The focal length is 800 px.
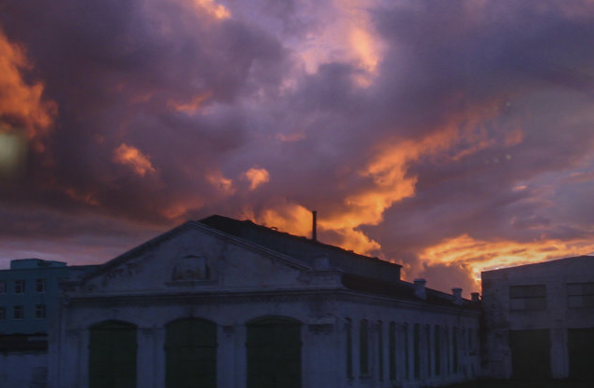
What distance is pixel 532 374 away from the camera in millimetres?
49735

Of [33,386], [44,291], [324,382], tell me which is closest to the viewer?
[324,382]

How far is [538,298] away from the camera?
163 ft

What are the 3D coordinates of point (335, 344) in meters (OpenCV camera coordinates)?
(1.56, 5.96, 31.86)

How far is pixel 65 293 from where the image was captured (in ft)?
122

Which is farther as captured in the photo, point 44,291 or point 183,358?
point 44,291

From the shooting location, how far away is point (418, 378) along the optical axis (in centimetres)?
4030

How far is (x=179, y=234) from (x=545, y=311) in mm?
25748

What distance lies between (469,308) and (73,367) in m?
25.0

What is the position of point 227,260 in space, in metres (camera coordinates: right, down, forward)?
(-2.88, 2.82, 34.26)

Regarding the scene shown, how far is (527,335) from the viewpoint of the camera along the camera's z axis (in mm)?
50051

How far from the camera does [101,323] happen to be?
3643 cm

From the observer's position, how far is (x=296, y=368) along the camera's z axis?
1272 inches

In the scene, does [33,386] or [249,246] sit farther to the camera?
[33,386]

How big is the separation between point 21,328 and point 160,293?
1991 inches

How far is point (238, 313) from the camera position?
33705 mm

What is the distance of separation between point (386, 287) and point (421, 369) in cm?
457

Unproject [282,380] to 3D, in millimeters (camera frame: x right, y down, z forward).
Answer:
(-527, 7430, 32478)

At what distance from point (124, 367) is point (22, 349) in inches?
352

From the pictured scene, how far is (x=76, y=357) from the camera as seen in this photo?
121 ft

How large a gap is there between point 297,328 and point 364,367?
3580 millimetres

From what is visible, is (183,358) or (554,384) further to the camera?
(554,384)

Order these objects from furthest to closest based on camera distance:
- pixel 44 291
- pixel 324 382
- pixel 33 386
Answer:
1. pixel 44 291
2. pixel 33 386
3. pixel 324 382
